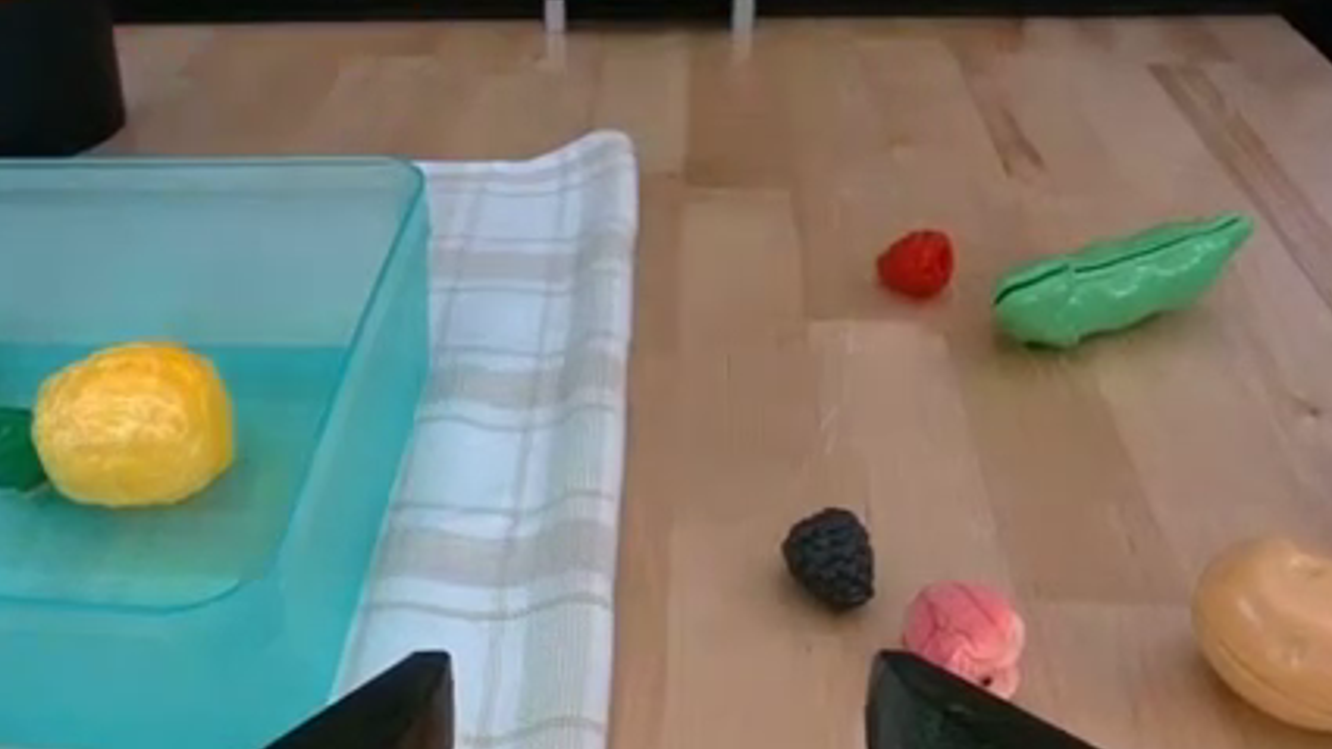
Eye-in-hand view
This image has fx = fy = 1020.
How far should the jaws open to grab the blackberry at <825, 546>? ~0.021 metres.
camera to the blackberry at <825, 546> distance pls ~0.264 metres.
